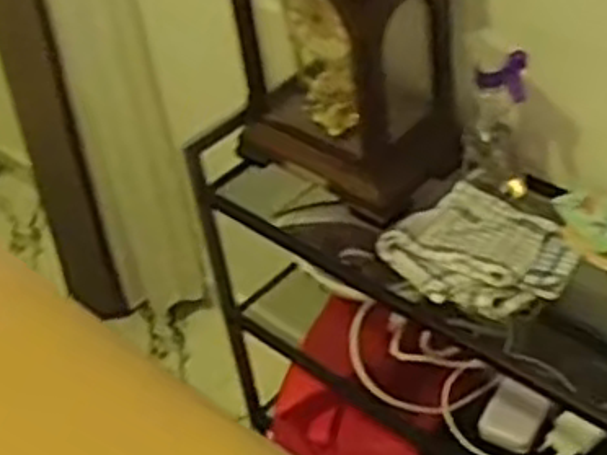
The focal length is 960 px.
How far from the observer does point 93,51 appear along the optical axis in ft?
4.988

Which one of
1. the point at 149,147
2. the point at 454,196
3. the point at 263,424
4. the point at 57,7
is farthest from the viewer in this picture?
the point at 149,147

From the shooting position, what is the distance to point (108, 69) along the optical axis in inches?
60.60

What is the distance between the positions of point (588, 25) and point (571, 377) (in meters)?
0.383

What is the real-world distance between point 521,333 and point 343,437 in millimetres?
275

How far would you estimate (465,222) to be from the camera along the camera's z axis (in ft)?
3.157

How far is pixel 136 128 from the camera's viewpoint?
5.298 ft

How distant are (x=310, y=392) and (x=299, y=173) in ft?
1.001

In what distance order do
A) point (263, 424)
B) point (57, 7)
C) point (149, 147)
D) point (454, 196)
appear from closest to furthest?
1. point (454, 196)
2. point (263, 424)
3. point (57, 7)
4. point (149, 147)

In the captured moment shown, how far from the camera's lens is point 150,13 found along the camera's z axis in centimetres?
144.9

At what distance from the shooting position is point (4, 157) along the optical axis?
2.240 metres

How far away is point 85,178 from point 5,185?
65.2cm

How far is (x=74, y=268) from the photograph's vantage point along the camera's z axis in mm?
1809

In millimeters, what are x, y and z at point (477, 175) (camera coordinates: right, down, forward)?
(190, -57, 1042)

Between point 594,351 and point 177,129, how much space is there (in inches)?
31.65

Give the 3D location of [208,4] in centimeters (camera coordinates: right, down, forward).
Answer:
(-14.0, -32.6, 139.2)

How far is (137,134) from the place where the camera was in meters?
1.624

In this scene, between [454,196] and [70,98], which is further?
[70,98]

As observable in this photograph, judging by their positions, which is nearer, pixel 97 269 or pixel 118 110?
pixel 118 110

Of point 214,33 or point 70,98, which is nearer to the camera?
point 214,33

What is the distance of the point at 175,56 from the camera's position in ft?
4.919

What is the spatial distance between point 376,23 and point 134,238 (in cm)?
98.3

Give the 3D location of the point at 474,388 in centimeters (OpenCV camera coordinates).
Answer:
(18.6, 17.6, 105.5)
